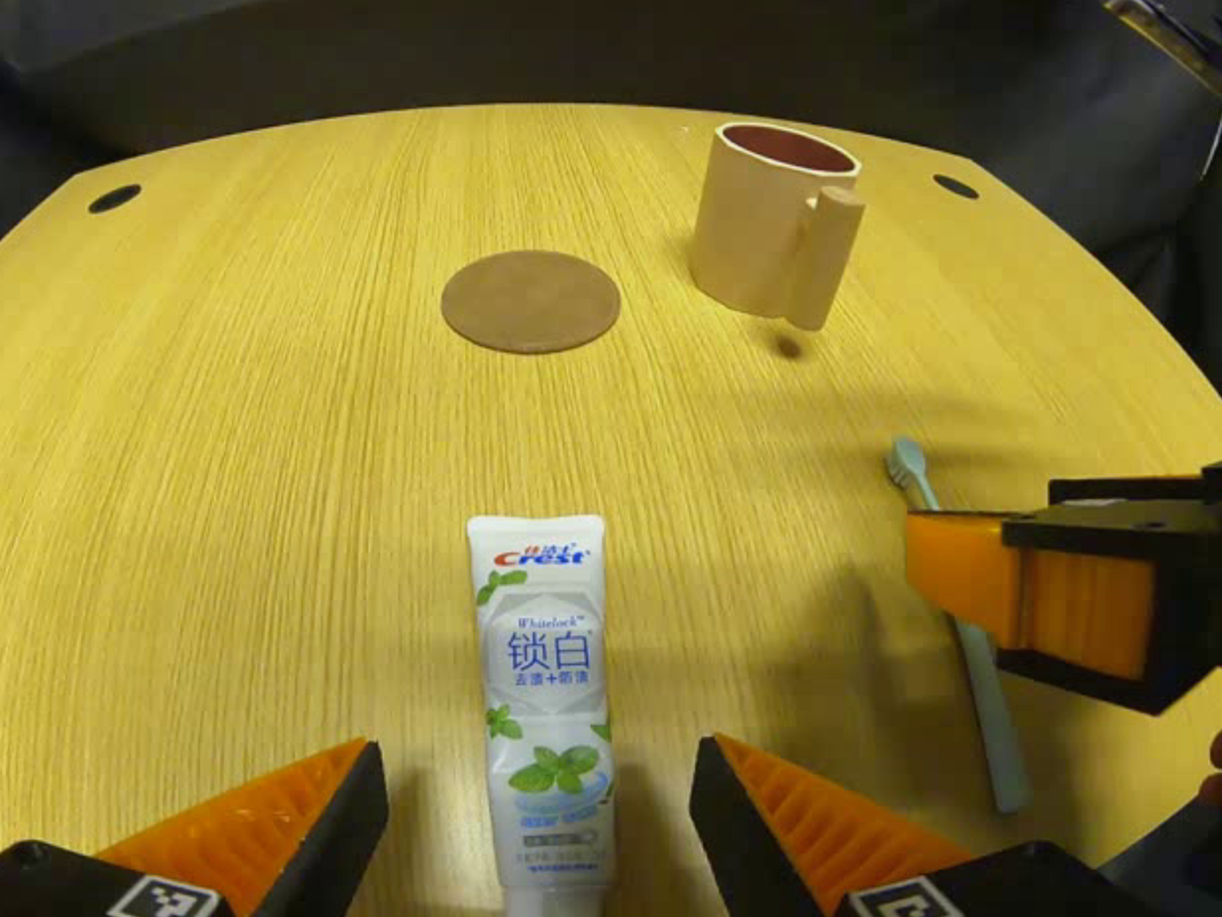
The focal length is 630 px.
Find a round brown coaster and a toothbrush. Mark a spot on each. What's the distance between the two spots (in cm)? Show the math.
Round brown coaster: at (527, 298), depth ~ 29.2 cm
Toothbrush: at (906, 466), depth ~ 23.3 cm
Offset across the image ~ 18.6 cm
Depth offset = 29.2 - 23.3 = 5.9 cm
Distance = sqrt(offset across the image**2 + depth offset**2) = sqrt(18.6**2 + 5.9**2) = 19.5 cm
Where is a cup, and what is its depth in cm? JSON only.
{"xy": [773, 228], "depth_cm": 25.8}
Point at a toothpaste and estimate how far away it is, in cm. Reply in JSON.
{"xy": [535, 555], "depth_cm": 17.4}
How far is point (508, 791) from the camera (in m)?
0.14
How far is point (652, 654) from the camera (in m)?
0.19
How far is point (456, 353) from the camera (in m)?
0.27
